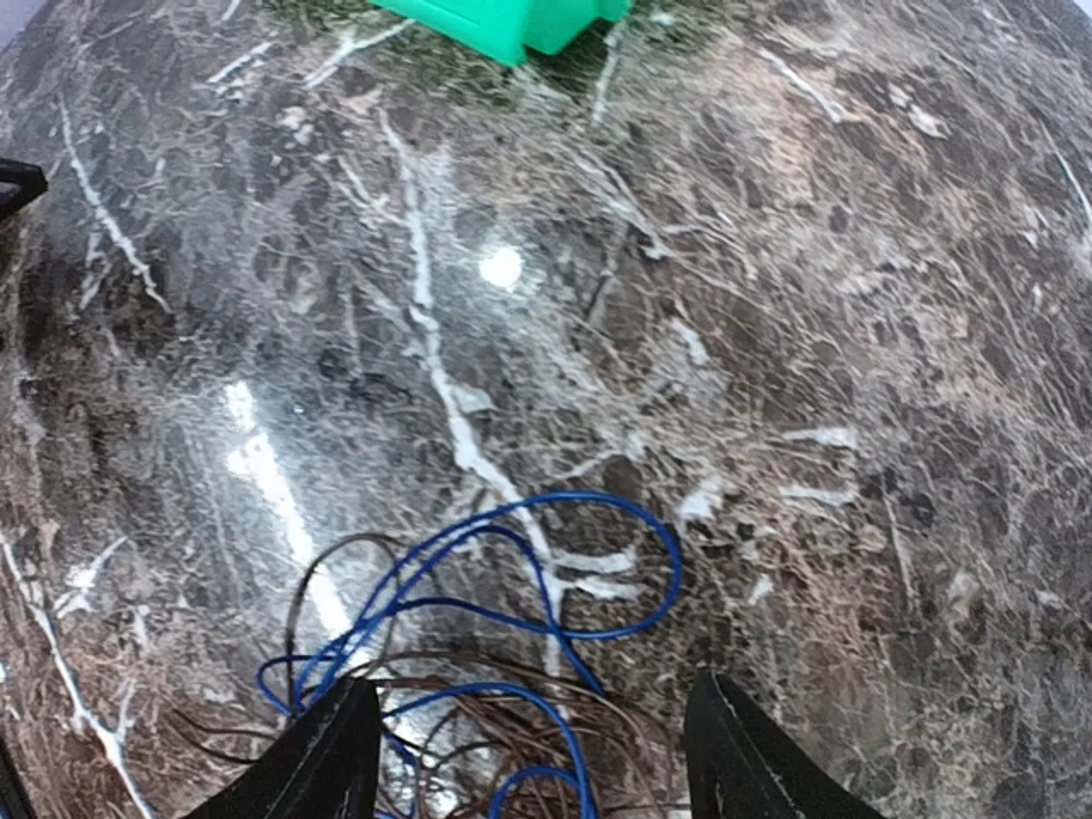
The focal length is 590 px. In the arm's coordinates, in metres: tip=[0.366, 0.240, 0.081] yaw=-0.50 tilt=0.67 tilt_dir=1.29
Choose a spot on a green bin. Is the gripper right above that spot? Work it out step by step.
Green bin: at (495, 26)
Going straight down, the gripper lands at: (573, 640)
Error right in the picture ≈ -0.015 m
Error up in the picture ≈ 0.188 m
Picture right, in the arm's axes = (cos(yaw), sin(yaw)) = (cos(-0.50), sin(-0.50)) = (0.878, -0.479)
Picture up, in the arm's axes = (-sin(yaw), cos(yaw)) = (0.479, 0.878)
Move = error right × picture right + error up × picture up = -0.015 × (0.878, -0.479) + 0.188 × (0.479, 0.878) = (0.077, 0.172) m
Goal = tip + move = (0.366, 0.240) + (0.077, 0.172) = (0.443, 0.412) m
Length of the move = √(0.077² + 0.172²) = 0.188 m
Lined up (within 0.02 m)? 0.188 ≥ 0.02, so no
